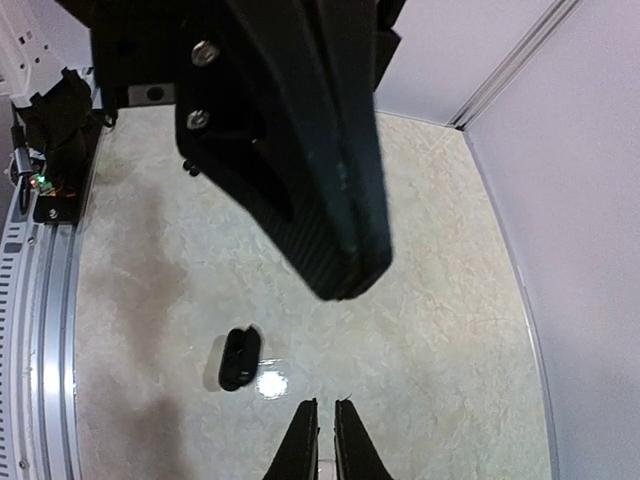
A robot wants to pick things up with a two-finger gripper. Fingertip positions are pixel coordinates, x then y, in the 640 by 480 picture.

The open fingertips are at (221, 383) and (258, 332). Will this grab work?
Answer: No

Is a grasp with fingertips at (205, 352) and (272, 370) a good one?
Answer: Yes

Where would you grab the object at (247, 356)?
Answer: [[213, 349], [265, 365]]

